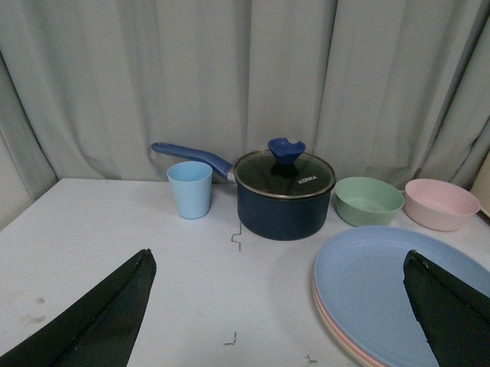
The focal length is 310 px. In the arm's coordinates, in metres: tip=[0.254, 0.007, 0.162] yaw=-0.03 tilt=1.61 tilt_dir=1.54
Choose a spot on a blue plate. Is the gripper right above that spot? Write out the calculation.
Blue plate: pixel (357, 273)
Where the gripper would land: below the image
Offset right in the image ≈ 0.157 m
Offset up in the image ≈ 0.239 m
Image right, in the arm's axes = (cos(yaw), sin(yaw)) = (cos(-0.03), sin(-0.03)) = (1.000, -0.030)
Image up, in the arm's axes = (-sin(yaw), cos(yaw)) = (0.030, 1.000)
Move = offset right × image right + offset up × image up = 0.157 × (1.000, -0.030) + 0.239 × (0.030, 1.000) = (0.164, 0.234) m
Goal = tip + move = (0.254, 0.007) + (0.164, 0.234) = (0.418, 0.241) m
Length of the move = √(0.164² + 0.234²) = 0.286 m
Lined up (within 0.02 m)? 0.286 ≥ 0.02, so no
